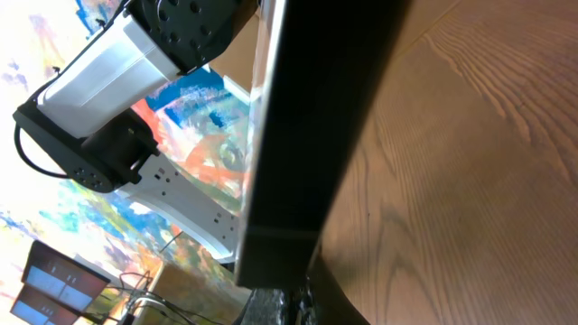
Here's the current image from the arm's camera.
point column 161, row 123 distance to camera: 103.3 centimeters
nearer item, point column 218, row 225 vs point column 370, row 124: Point column 218, row 225
range point column 370, row 124 to point column 483, row 39: 27.3 centimeters
point column 227, row 97 to point column 218, row 225 dist: 59.8 centimeters
point column 51, row 309 camera distance: 159.5 centimeters
